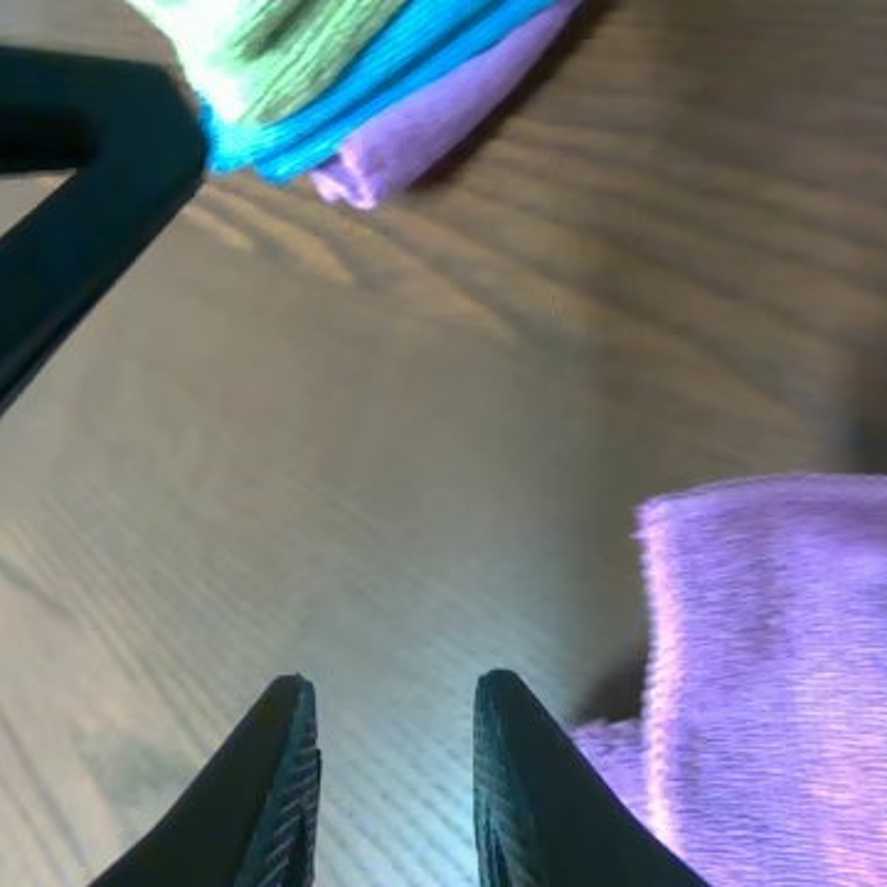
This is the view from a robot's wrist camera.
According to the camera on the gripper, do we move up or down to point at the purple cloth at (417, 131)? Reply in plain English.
That's a move up.
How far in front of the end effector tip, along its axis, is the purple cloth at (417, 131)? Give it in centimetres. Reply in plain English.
19.4 cm along the approach axis.
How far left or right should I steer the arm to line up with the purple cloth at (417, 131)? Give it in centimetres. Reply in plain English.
I'd say 0.9 cm right.
